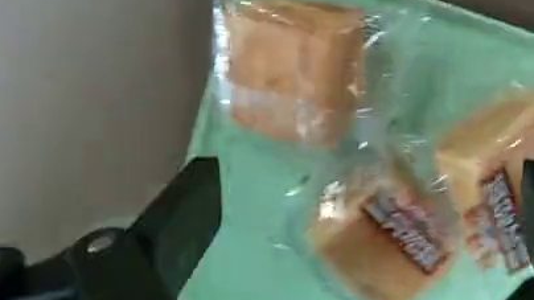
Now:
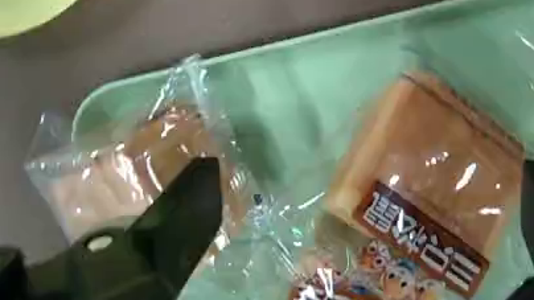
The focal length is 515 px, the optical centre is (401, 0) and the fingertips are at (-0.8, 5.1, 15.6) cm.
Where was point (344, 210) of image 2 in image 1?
[470, 174]
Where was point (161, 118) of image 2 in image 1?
[337, 14]
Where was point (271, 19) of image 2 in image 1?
out of view
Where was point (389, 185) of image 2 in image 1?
[506, 168]
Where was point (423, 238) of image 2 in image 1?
[510, 221]
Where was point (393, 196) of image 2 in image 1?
[506, 180]
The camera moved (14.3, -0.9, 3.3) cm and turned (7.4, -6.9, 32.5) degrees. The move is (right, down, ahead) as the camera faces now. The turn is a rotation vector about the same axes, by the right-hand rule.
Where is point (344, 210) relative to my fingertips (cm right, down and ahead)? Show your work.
Same point in image 1: (470, 174)
Lens distortion: small
Corrected for the turn = (470, 174) rotated by (-7.4, 6.9, -32.5) degrees = (646, 167)
Parallax in x = 646 − 344 = 302 px
Pixels from centre = 646 − 401 = 245 px
Depth = (focal length × move right − pixels from centre × move ahead) / parallax = (515 × 14.3 − 245 × 3.3) / 302 = (7364.5 − 808.5) / 302 = 6556 / 302 = 21.7 cm
Right of the camera = (x − centre x) × depth / focal length = (344 − 401) × 21.7 / 515 = -2.4 cm
Down from the camera = (y − centre y) × depth / focal length = (210 − 0) × 21.7 / 515 = 8.8 cm
From the fingertips = (right, down, depth) − fingertips = (-2.4, 8.8, 21.7) − (-0.8, 5.1, 15.6) = (-1.6, 3.7, 6.1) cm
If I closed now, would that point be between the fingertips? no
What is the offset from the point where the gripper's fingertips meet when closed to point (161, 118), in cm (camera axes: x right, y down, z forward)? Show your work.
Same point in image 1: (337, 14)
Lens distortion: small
Corrected for the turn = (337, 14) rotated by (-7.4, 6.9, -32.5) degrees = (432, 93)
Parallax in x = 432 − 161 = 271 px
Pixels from centre = 432 − 401 = 31 px
Depth = (focal length × move right − pixels from centre × move ahead) / parallax = (515 × 14.3 − 31 × 3.3) / 271 = (7364.5 − 102.3) / 271 = 7262.2 / 271 = 26.8 cm
Right of the camera = (x − centre x) × depth / focal length = (161 − 401) × 26.8 / 515 = -12.5 cm
Down from the camera = (y − centre y) × depth / focal length = (118 − 0) × 26.8 / 515 = 6.1 cm
From the fingertips = (right, down, depth) − fingertips = (-12.5, 6.1, 26.8) − (-0.8, 5.1, 15.6) = (-11.7, 1.0, 11.2) cm
If I closed now, would that point be between the fingertips? no
